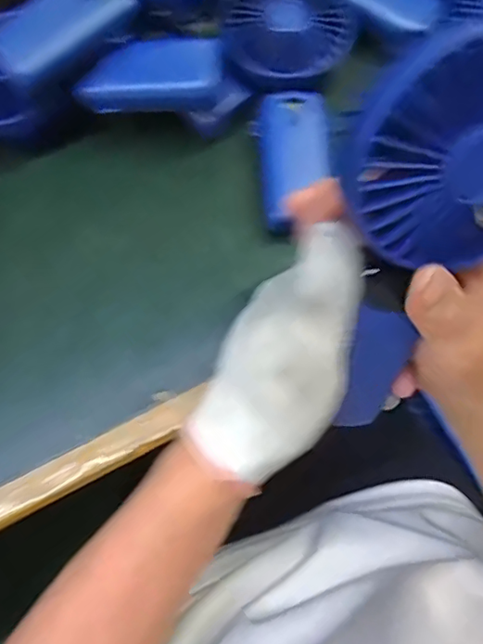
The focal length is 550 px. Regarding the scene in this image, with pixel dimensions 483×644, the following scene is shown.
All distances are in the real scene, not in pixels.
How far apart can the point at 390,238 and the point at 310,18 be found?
0.238 metres

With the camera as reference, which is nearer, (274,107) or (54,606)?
(54,606)

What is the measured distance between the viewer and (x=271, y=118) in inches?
14.67

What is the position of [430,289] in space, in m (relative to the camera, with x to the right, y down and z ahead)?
(0.071, -0.012, 0.212)

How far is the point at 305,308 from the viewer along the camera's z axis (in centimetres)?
22.6

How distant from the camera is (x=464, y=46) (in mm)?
173

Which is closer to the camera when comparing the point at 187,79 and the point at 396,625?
the point at 396,625

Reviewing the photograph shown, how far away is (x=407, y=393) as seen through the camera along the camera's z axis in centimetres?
28.4

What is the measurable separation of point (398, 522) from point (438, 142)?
31.7 cm

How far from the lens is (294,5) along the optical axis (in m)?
0.376

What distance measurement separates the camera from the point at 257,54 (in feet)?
1.220

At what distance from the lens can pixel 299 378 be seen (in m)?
0.229

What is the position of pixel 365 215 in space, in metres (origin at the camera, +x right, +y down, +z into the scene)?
(0.046, -0.039, 0.206)

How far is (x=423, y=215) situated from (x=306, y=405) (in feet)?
0.288

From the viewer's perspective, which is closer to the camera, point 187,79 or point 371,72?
point 187,79

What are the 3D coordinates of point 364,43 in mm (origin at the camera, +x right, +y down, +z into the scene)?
(89, -202, 403)

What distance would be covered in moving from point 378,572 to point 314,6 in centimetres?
38.3

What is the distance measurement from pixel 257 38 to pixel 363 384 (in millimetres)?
246

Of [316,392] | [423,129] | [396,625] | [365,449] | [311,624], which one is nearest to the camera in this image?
[423,129]

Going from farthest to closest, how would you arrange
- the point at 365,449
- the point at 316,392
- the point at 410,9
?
the point at 365,449 > the point at 410,9 > the point at 316,392

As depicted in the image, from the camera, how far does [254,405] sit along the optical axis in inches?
9.28

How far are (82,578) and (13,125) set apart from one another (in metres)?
0.276

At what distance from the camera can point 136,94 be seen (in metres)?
0.353
